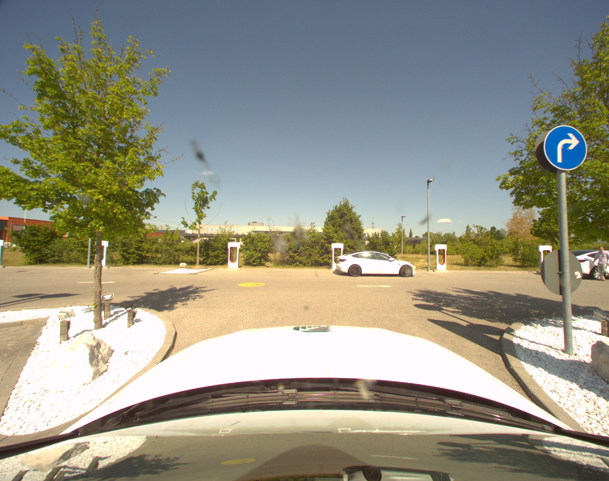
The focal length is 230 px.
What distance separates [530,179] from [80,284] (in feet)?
44.5

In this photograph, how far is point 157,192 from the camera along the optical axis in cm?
475

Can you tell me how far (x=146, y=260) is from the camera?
18.1 metres

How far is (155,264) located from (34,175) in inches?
681

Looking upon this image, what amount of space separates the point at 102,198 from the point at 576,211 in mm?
7015

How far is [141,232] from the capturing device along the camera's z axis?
405 cm

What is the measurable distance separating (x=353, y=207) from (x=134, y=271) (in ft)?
55.7

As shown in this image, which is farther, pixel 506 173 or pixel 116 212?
pixel 506 173

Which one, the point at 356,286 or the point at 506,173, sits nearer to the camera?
the point at 506,173

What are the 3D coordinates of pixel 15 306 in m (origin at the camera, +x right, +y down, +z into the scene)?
(-6.63, 1.51, 5.15)

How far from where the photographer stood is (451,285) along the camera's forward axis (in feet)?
30.3

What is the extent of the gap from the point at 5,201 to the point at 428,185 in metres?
17.7

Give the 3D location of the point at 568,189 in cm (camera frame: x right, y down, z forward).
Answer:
(407, -77, 357)

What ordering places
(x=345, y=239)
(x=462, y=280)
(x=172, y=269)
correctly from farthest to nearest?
(x=345, y=239) → (x=172, y=269) → (x=462, y=280)

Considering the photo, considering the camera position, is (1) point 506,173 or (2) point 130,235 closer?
(2) point 130,235

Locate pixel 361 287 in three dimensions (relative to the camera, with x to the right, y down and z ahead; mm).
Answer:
(1979, 1784, 8529)

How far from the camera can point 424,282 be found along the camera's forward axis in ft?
33.6

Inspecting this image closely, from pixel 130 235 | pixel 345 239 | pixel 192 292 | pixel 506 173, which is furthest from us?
pixel 345 239

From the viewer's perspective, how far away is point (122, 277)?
11208mm

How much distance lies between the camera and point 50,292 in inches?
270

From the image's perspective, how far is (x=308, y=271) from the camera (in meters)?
14.3

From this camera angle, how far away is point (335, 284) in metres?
9.32

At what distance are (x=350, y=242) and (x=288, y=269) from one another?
670 cm
